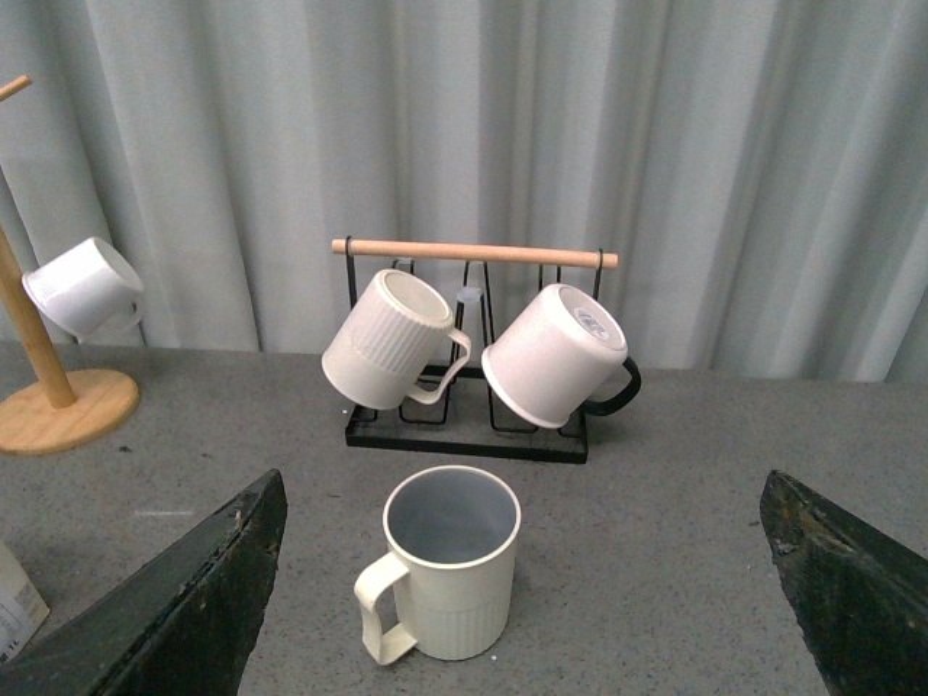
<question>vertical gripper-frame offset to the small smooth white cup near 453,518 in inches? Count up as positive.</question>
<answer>-9.0</answer>
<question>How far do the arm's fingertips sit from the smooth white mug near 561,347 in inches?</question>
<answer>13.5</answer>
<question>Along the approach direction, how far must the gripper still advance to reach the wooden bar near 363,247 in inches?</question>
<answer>16.4</answer>
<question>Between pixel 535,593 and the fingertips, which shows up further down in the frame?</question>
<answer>pixel 535,593</answer>
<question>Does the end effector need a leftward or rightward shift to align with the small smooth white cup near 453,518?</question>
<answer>left</answer>
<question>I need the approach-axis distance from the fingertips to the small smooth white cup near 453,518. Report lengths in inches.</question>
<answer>8.4</answer>
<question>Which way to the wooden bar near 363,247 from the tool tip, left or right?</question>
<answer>left</answer>
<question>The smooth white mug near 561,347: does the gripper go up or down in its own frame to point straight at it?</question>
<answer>down</answer>
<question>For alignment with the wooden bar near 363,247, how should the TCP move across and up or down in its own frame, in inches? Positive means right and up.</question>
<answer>[-3.9, -4.1]</answer>
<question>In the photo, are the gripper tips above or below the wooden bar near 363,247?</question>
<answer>below</answer>
